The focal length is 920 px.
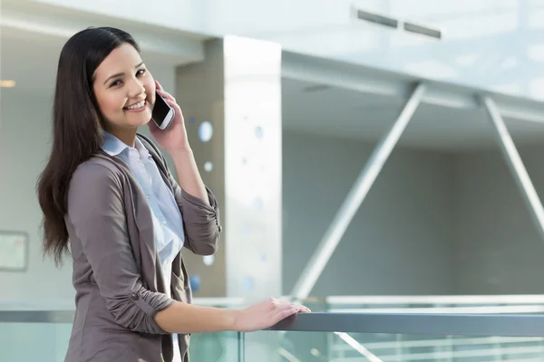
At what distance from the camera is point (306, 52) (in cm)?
951

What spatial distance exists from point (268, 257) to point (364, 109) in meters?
4.20

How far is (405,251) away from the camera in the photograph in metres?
17.2

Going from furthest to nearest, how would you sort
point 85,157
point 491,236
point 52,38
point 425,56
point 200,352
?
point 491,236, point 425,56, point 52,38, point 200,352, point 85,157

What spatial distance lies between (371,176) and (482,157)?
7912mm

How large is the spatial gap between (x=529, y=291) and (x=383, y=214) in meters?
3.18

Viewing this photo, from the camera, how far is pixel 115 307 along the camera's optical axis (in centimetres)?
192

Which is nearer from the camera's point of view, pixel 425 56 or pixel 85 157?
pixel 85 157

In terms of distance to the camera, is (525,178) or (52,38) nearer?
(52,38)

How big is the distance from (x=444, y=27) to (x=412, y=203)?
665 centimetres

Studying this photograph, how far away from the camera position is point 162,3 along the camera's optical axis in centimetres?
821

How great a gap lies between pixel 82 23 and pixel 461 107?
603 cm

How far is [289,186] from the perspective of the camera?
594 inches

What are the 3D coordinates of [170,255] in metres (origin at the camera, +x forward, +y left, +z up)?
(2.09, 0.23, -0.17)

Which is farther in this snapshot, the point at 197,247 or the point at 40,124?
the point at 40,124

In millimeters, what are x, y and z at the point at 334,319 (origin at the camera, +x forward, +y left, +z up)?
(2330, -158, -354)

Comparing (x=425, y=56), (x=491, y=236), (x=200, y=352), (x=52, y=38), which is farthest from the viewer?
(x=491, y=236)

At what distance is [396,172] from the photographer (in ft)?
56.3

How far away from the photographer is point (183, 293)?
215 cm

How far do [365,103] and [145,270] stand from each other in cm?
1043

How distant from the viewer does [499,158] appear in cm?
1773

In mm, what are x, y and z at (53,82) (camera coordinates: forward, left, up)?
(10406, 2489, 1118)

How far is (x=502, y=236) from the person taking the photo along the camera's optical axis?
1772cm
